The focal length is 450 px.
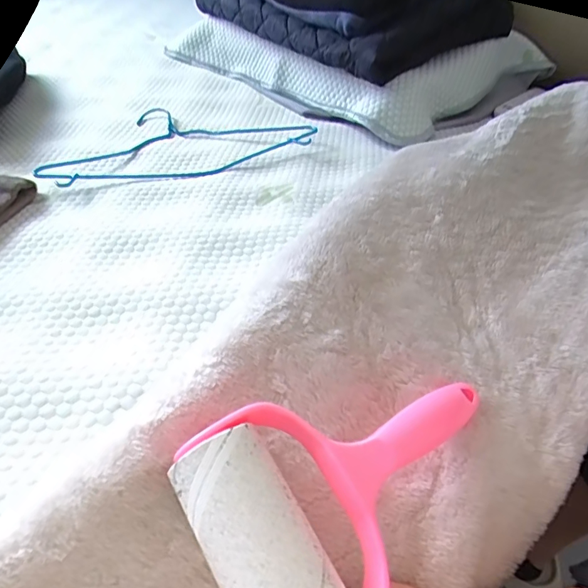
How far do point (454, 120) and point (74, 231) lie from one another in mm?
569

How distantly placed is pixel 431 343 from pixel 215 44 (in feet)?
2.941

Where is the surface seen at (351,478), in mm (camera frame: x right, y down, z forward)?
(29, 93, 225)

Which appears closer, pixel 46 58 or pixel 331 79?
pixel 331 79

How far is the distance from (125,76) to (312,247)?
786 mm

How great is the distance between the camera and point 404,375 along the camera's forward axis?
12.15 inches

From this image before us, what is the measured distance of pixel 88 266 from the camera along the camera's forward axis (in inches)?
17.85

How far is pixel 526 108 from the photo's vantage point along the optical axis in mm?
491

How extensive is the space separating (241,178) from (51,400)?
1.249 ft

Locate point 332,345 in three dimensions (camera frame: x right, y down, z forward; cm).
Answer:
(2.6, 3.5, 30.0)

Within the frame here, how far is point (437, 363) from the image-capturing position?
1.035 ft

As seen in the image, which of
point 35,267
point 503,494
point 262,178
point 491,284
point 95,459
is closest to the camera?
point 95,459

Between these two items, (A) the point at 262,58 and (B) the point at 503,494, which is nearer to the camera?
(B) the point at 503,494

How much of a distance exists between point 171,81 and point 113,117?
0.202 metres

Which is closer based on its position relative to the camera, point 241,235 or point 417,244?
point 417,244

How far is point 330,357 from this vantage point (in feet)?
0.968

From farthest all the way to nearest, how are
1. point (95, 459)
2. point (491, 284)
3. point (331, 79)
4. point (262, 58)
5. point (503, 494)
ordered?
1. point (262, 58)
2. point (331, 79)
3. point (491, 284)
4. point (503, 494)
5. point (95, 459)

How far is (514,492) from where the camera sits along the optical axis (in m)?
0.276

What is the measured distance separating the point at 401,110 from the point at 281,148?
0.623 feet

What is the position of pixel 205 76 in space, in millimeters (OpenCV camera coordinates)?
(-183, -448, 923)

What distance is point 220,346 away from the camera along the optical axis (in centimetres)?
28.0

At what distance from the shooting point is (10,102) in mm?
760

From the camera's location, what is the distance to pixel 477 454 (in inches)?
11.12
